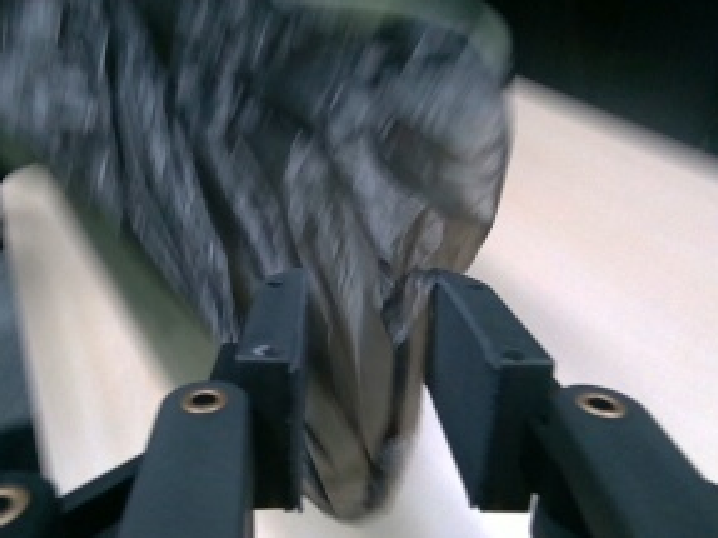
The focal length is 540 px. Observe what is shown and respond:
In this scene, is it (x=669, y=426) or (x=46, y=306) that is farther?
(x=46, y=306)

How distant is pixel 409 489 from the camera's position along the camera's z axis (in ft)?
0.96

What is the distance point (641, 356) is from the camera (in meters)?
0.36

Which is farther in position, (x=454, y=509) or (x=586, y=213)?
(x=586, y=213)

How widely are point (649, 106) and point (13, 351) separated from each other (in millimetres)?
1804

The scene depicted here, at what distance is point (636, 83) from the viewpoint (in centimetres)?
157.9

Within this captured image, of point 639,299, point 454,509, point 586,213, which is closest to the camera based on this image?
point 454,509

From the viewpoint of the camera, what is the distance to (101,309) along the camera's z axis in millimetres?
398

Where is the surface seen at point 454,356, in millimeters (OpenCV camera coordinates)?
(16, 15, 94)

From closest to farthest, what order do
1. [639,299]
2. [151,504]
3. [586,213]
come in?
[151,504], [639,299], [586,213]

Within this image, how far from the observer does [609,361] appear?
13.98 inches

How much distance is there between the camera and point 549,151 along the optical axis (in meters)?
0.56

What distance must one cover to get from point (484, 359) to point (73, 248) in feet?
1.50

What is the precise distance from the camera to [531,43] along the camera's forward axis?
1.61 metres

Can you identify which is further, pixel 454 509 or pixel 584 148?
pixel 584 148

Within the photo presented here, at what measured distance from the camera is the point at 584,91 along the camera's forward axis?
1660mm

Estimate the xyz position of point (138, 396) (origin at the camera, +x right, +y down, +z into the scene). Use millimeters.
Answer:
(-143, 83, 340)

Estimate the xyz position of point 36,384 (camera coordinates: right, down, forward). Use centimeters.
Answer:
(-21.6, 7.7, 34.4)

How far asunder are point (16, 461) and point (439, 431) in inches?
12.50

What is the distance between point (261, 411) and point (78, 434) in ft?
0.98

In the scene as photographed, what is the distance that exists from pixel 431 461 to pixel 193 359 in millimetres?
170

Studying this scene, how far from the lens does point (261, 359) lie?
0.244 ft

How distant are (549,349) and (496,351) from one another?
30.5cm
